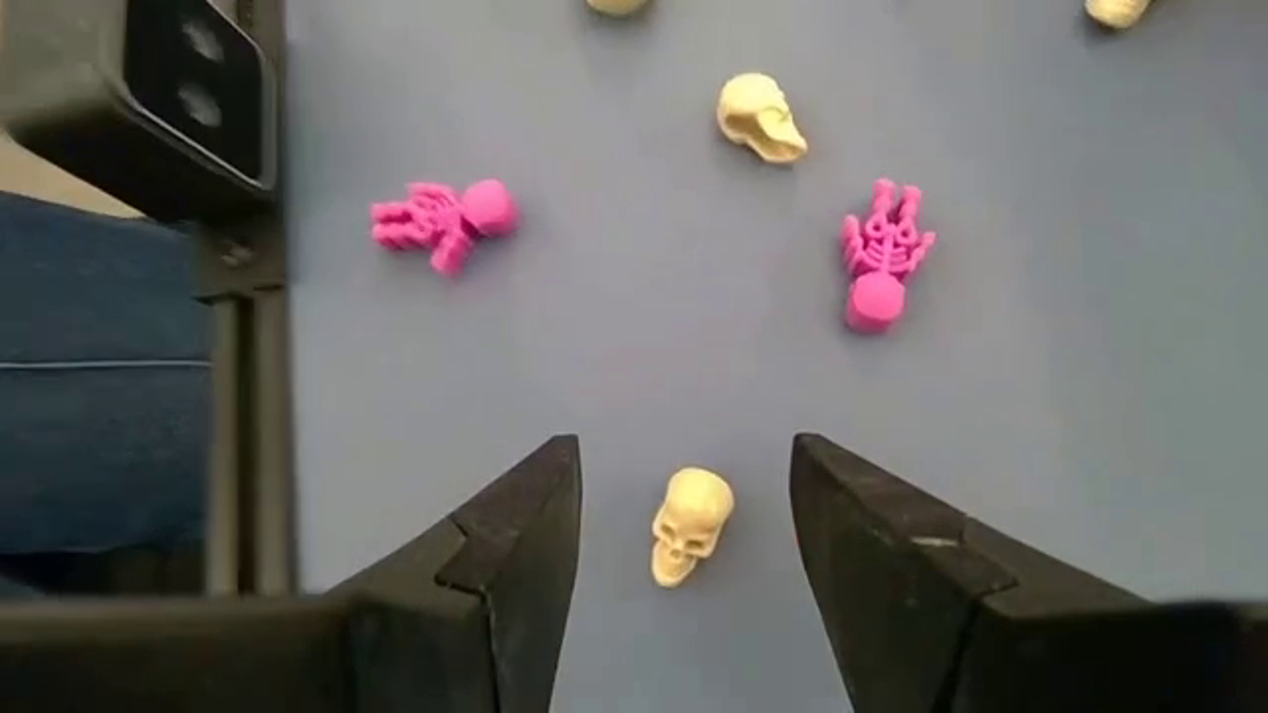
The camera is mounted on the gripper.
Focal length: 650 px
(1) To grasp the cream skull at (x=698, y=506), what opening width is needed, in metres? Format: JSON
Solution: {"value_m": 0.013}
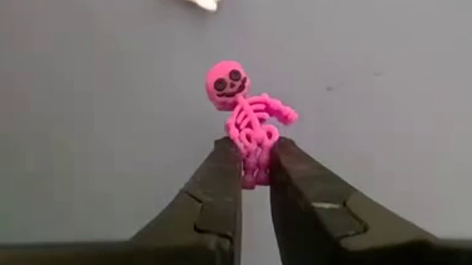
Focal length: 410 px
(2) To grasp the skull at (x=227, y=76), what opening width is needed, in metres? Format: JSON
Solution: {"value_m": 0.012}
